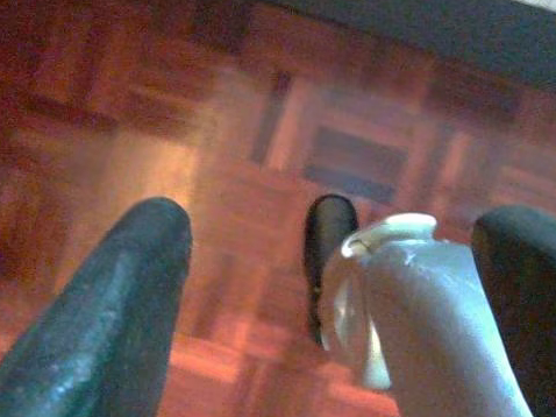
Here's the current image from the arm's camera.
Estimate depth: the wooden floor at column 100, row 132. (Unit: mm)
Around 656 millimeters
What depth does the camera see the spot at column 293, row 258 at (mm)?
Around 651 millimeters
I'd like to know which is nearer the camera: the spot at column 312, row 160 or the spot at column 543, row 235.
The spot at column 543, row 235
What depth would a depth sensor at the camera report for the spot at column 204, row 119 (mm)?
Around 643 millimeters
